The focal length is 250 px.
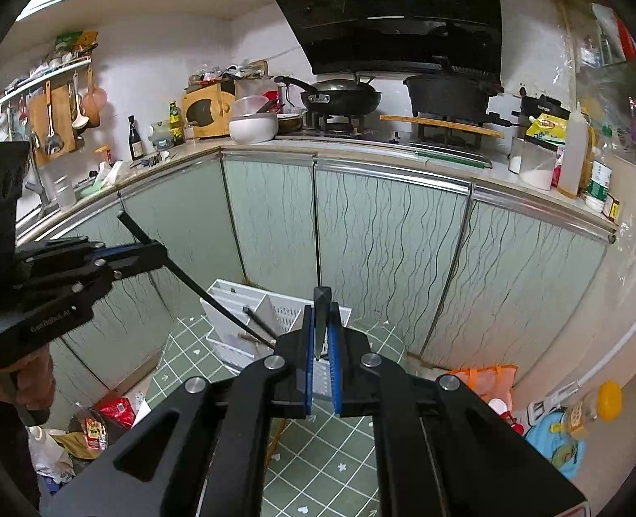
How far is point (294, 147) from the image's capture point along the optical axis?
2.381ft

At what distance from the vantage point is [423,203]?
59.4 centimetres

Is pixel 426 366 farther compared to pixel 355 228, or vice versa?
pixel 426 366

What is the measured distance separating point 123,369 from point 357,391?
1.142 meters

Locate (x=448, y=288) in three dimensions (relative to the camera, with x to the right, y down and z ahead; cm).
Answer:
(37.3, 8.6, 65.5)

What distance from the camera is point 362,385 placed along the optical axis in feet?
0.242

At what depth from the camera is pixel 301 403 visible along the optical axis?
6.7 centimetres

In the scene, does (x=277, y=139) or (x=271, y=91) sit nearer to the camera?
(x=277, y=139)

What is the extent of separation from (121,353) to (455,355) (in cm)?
126.5

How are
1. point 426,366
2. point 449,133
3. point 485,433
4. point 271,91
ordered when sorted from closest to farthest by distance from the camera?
point 485,433 → point 449,133 → point 426,366 → point 271,91

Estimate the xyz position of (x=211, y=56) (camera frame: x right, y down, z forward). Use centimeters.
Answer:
(-67.3, -126.5, 110.9)

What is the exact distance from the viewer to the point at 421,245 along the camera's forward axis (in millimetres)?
654

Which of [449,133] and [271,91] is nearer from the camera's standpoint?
[449,133]

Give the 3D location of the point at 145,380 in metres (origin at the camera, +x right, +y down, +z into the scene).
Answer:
(-0.777, 0.555, 0.850)

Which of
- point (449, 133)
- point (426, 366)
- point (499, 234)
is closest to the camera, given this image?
point (499, 234)

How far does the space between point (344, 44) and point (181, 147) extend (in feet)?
3.038

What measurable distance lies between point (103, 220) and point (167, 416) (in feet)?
2.799

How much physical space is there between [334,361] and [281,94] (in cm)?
152.1

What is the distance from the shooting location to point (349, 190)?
70.0 centimetres

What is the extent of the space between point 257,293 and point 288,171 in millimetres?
509

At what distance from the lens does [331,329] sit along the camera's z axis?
0.103 m

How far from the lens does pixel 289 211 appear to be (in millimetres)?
870

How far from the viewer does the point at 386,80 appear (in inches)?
36.53
